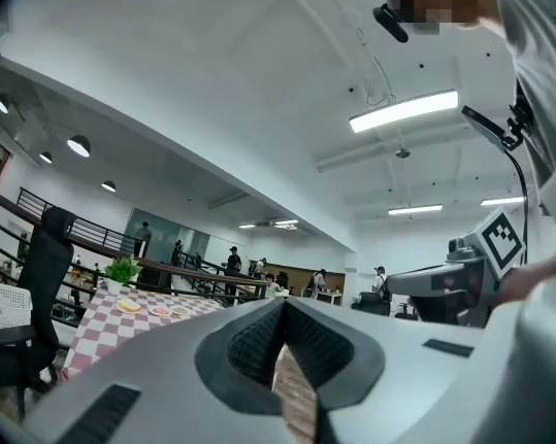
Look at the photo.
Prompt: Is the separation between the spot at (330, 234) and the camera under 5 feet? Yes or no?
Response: no

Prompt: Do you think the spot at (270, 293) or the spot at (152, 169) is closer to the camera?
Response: the spot at (270, 293)

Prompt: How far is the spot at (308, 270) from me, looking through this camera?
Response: ~18.5 feet

